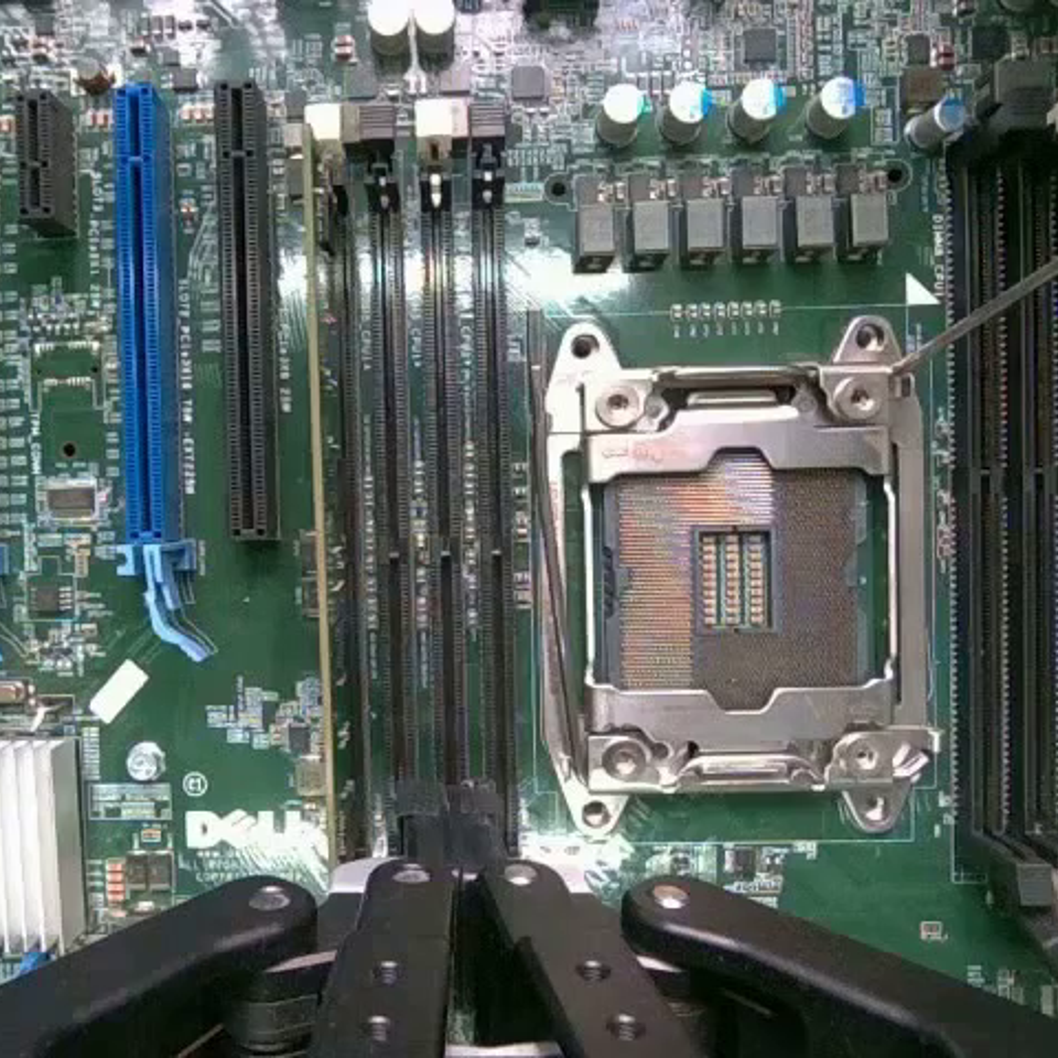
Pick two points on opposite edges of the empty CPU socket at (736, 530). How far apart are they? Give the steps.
True size ≈ 8.4 cm
Edge pixels: (734, 366), (741, 792)
Size in pixels = √((741 - 734)² + (792 - 366)²) = 426 px
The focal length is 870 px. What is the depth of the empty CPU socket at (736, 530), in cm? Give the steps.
Distance = focal length × true size / size in pixels = 870 × 8.4 / 426 = 17.2 cm
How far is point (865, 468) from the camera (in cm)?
16.7
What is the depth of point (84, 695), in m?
0.18
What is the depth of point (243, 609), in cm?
18.0
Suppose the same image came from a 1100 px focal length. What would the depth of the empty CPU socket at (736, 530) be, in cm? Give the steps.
Distance = focal length × true size / size in pixels = 1100 × 8.4 / 426 = 21.7 cm
